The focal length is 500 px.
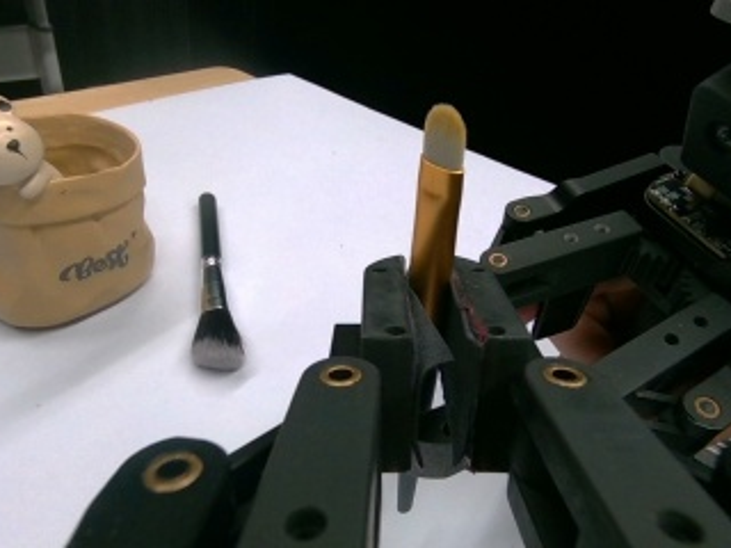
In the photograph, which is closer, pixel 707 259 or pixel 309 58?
pixel 707 259

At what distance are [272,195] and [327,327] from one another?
0.141m

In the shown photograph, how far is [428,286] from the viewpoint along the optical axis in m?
0.107

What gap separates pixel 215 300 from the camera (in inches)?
10.19

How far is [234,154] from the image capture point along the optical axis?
0.414 metres

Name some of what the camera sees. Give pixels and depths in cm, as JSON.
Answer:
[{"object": "tan bag-shaped pot", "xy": [49, 229], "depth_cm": 20.9}, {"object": "black brush", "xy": [211, 284], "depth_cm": 26.8}, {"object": "small brush", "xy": [437, 206], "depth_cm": 9.4}]

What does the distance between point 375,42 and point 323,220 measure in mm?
800

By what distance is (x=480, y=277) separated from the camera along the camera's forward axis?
4.05 inches

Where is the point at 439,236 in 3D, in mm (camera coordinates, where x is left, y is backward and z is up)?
(-15, -97, 7)

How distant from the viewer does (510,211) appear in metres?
0.159

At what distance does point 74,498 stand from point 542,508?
0.181m

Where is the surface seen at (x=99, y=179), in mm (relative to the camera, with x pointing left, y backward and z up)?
(115, -215, 41)

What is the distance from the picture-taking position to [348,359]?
0.245ft

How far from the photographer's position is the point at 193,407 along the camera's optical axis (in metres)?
0.222

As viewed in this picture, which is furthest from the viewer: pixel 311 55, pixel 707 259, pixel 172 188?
pixel 311 55

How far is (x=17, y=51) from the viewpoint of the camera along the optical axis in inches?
56.43

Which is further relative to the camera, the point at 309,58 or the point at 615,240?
the point at 309,58

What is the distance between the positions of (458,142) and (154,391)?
0.630 feet
